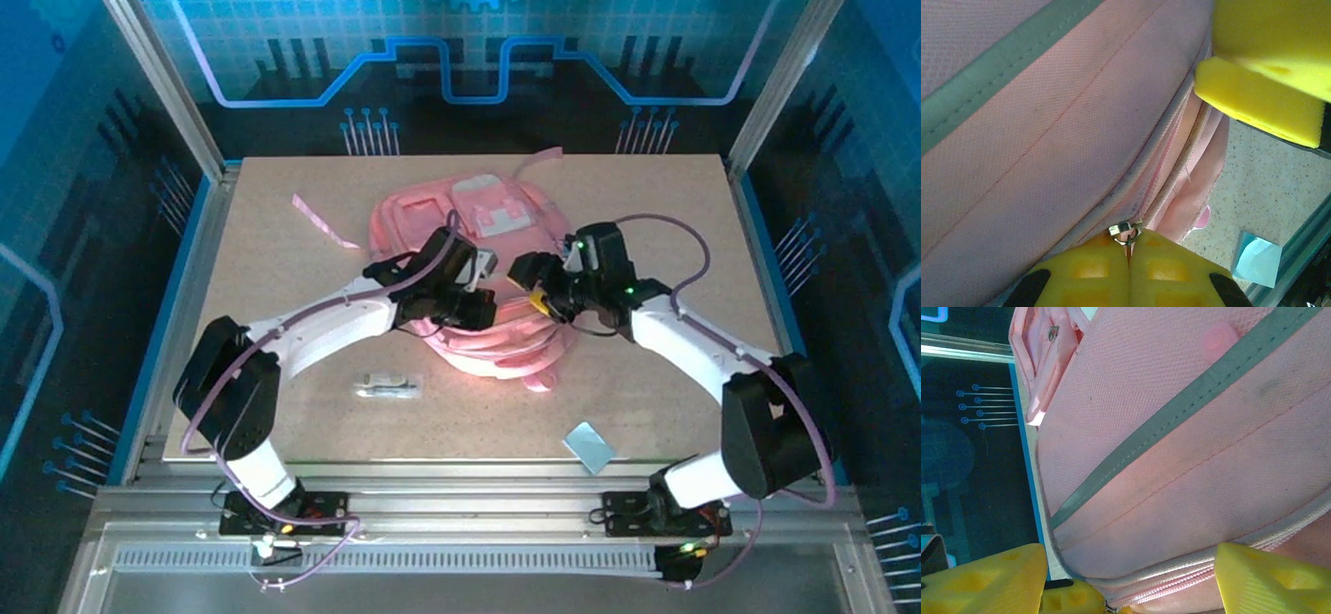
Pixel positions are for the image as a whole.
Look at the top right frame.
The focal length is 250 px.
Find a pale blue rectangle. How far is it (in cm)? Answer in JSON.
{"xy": [1257, 259], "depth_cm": 29.1}
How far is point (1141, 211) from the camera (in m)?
0.090
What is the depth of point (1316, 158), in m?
0.361
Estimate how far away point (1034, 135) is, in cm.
7.2
